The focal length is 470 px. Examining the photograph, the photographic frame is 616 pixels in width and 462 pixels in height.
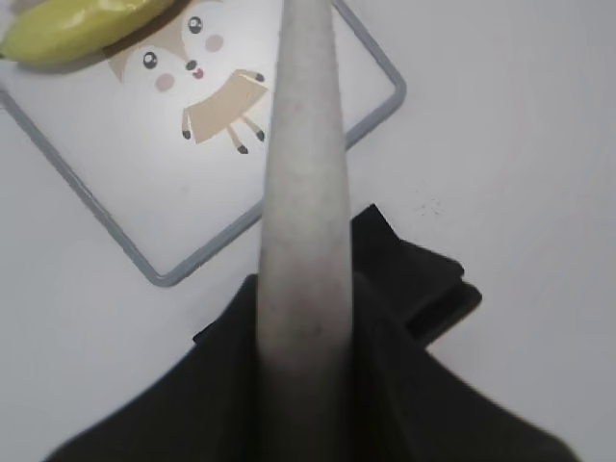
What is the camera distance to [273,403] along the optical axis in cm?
9.3

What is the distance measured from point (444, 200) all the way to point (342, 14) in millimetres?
148

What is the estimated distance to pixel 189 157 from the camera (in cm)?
32.4

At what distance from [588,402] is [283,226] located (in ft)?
1.181

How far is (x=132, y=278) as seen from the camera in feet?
1.088

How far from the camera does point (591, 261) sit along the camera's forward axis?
34.7cm

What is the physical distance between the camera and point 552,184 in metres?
0.343

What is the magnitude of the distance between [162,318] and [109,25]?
0.194m

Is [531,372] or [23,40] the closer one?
[23,40]

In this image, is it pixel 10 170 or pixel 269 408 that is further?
pixel 10 170

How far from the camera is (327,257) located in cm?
9.5

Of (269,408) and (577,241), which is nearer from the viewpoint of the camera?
(269,408)

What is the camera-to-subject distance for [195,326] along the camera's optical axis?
336 mm

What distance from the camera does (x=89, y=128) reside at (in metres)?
0.320

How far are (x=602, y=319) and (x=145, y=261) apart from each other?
0.331 metres

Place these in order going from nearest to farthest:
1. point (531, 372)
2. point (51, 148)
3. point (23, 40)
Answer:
point (23, 40)
point (51, 148)
point (531, 372)

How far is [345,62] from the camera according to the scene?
0.327m

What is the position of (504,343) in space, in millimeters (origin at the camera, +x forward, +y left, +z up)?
(347, -142, -95)

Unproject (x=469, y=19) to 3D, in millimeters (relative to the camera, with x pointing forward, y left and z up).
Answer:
(334, -112, 136)

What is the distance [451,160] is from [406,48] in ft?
0.278

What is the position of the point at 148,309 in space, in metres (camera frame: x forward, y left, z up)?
(0.333, 0.113, -0.067)

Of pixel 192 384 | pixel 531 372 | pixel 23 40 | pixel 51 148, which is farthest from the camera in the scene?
pixel 531 372

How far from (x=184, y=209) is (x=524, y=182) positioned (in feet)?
0.793
